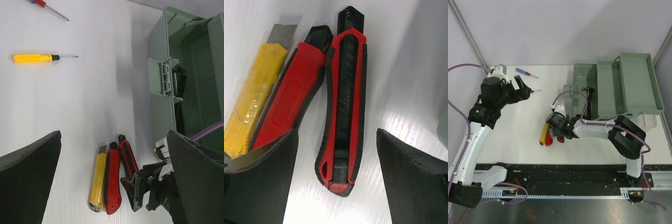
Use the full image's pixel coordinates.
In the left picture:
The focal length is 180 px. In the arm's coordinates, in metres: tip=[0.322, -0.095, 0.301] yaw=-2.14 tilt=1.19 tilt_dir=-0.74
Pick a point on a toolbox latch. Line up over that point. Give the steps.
Toolbox latch: at (165, 76)
Spot straight below the gripper: (66, 154)
Offset right in the picture ≈ 0.213 m
Offset up in the picture ≈ 0.183 m
Picture right, in the arm's axes = (cos(yaw), sin(yaw)) = (cos(-2.14), sin(-2.14)) = (-0.539, -0.842)
Picture up, in the arm's axes = (-sin(yaw), cos(yaw)) = (0.842, -0.539)
Move = offset right × picture right + offset up × picture up = 0.213 × (-0.539, -0.842) + 0.183 × (0.842, -0.539) = (0.039, -0.278) m
Target = tip + move = (0.322, -0.095) + (0.039, -0.278) = (0.361, -0.373) m
Length of the move = √(0.039² + (-0.278)²) = 0.281 m
Lined up before moving (within 0.02 m)? 0.281 ≥ 0.02, so no
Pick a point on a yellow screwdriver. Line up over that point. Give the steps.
Yellow screwdriver: at (40, 58)
Spot straight below the gripper: (66, 154)
Offset right in the picture ≈ -0.077 m
Offset up in the picture ≈ 0.213 m
Picture right, in the arm's axes = (cos(yaw), sin(yaw)) = (cos(-2.14), sin(-2.14)) = (-0.539, -0.842)
Picture up, in the arm's axes = (-sin(yaw), cos(yaw)) = (0.842, -0.539)
Move = offset right × picture right + offset up × picture up = -0.077 × (-0.539, -0.842) + 0.213 × (0.842, -0.539) = (0.221, -0.050) m
Target = tip + move = (0.322, -0.095) + (0.221, -0.050) = (0.543, -0.145) m
Length of the move = √(0.221² + (-0.050)²) = 0.227 m
Lined up before moving (within 0.02 m)? 0.227 ≥ 0.02, so no
